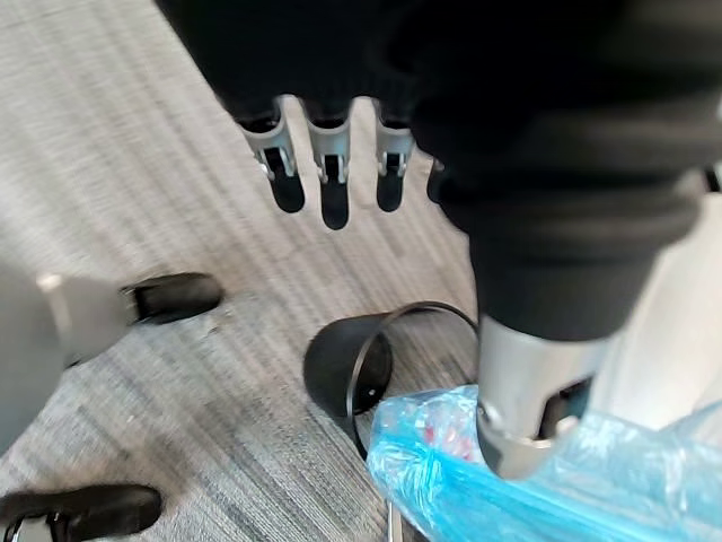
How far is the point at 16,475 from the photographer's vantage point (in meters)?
0.408

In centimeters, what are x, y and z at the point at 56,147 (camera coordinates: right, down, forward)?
(-42.3, -17.9, 45.4)

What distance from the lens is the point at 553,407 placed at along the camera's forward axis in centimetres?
6.7

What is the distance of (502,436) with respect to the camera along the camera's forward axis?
0.247 ft

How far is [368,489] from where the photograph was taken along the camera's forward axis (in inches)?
24.68

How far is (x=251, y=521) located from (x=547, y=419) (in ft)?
2.042

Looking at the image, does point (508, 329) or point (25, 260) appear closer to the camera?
point (508, 329)

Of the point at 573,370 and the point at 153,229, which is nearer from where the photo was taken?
the point at 573,370

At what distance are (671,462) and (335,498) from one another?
0.540 m

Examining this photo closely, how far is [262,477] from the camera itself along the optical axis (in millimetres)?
544

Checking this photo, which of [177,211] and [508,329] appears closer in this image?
[508,329]

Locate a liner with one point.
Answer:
(358,364)

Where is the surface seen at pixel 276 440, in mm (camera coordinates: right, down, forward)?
(-155, 263, 558)

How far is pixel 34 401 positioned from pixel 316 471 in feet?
1.511

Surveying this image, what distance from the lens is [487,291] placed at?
0.198 feet

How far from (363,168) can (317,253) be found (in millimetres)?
194

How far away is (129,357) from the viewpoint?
0.474 metres

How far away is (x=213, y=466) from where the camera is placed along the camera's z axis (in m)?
0.514
